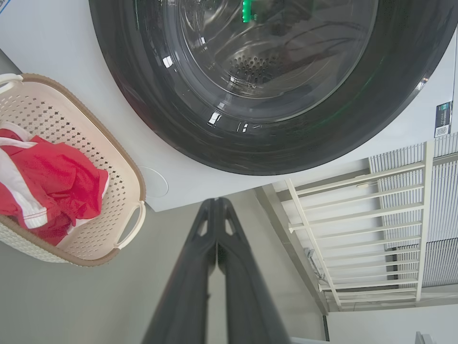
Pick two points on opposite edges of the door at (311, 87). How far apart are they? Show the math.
Physical span ≈ 46.1 cm
Opposite edges: (119, 87), (422, 87)
Span in pixels = 422 - 119 = 303 px
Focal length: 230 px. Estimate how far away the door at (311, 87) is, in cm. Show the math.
Distance from the camera = focal length · physical span / span in pixels = 230 · 46.1 / 303 = 35.0 cm
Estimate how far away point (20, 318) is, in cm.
36.4
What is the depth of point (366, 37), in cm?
31.7
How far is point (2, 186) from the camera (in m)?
0.263
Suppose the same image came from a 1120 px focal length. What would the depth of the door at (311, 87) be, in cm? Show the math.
Distance from the camera = focal length · physical span / span in pixels = 1120 · 46.1 / 303 = 170.4 cm
